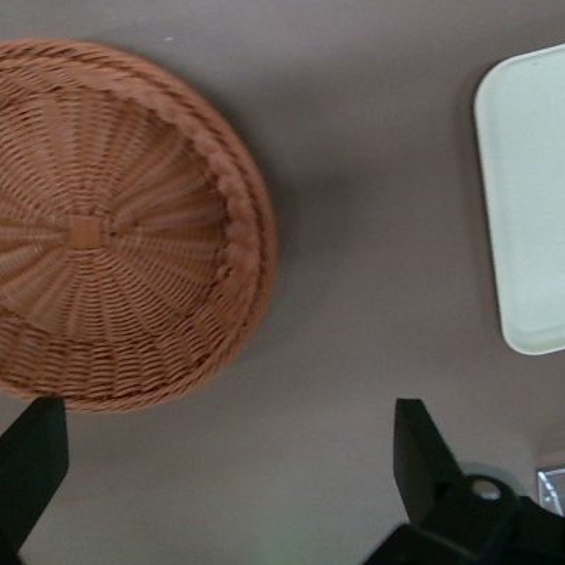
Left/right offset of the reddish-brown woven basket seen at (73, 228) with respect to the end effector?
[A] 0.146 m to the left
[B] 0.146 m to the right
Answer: A
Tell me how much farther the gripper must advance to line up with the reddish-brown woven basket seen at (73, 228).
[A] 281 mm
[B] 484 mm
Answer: A
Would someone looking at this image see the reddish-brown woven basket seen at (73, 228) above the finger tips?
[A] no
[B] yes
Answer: B
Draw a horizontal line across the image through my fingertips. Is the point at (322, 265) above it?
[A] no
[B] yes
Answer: B
